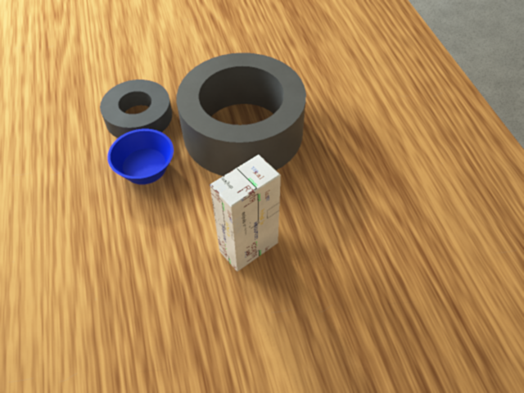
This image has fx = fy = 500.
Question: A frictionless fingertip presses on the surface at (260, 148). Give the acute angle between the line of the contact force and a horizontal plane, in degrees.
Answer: 0

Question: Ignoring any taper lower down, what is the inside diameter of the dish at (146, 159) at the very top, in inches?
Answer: 2.1

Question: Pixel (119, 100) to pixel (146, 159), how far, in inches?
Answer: 2.8

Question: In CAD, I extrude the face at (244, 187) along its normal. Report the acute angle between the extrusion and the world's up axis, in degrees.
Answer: 0

